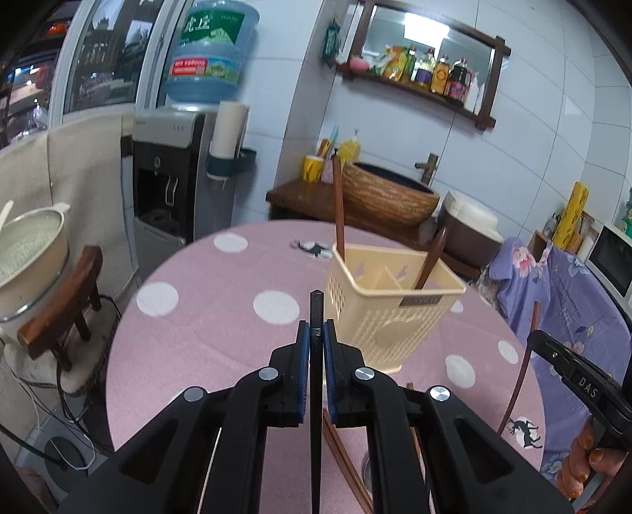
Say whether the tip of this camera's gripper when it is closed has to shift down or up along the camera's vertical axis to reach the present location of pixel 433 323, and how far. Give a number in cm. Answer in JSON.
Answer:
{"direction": "down", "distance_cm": 3.1}

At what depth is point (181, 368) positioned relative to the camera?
0.23 meters

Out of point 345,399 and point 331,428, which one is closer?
point 345,399

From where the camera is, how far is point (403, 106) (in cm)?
89.2

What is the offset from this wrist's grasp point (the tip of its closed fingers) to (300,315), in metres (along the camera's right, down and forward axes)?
(-0.024, 0.040, 0.226)

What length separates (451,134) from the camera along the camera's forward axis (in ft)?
2.89

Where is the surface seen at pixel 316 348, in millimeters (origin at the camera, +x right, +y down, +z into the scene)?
(0, 39, 109)

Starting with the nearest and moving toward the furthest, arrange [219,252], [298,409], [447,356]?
[298,409]
[447,356]
[219,252]

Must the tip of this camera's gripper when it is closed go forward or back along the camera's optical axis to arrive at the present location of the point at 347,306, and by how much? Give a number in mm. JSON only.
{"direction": "forward", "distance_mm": 68}

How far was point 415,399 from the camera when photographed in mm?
66

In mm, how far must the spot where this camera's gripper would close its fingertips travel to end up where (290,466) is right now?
169

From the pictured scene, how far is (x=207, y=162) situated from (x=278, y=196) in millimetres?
268

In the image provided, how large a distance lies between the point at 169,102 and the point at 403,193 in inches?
34.94

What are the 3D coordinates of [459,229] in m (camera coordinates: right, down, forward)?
(0.443, -0.112, 0.652)

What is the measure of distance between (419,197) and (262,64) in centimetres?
72.0

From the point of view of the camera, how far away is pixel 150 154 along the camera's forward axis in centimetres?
58.8

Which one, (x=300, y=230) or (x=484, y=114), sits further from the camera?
(x=484, y=114)

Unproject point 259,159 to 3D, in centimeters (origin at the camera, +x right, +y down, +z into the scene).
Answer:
(-20.9, -38.5, 80.8)

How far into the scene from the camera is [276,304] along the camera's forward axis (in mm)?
364

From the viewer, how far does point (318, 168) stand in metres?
1.00

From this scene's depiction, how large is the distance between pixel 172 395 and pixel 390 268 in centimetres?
28.6

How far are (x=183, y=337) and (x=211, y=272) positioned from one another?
142 mm

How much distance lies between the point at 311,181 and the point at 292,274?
27.38 inches

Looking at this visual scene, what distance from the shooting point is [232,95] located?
2.114ft

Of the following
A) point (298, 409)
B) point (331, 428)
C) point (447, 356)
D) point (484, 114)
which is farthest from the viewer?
point (484, 114)

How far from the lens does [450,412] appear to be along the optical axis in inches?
2.07
